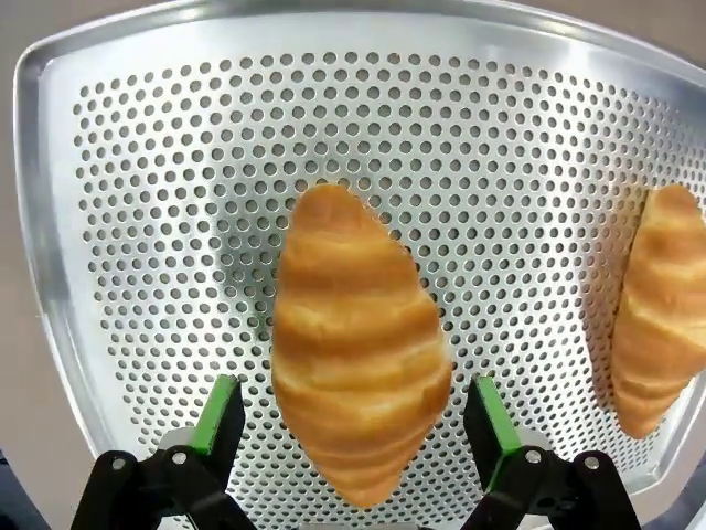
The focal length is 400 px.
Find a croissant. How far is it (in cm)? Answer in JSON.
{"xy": [350, 332], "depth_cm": 12.6}
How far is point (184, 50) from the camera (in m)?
0.129
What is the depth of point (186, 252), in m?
0.154
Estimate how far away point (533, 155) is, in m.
0.154
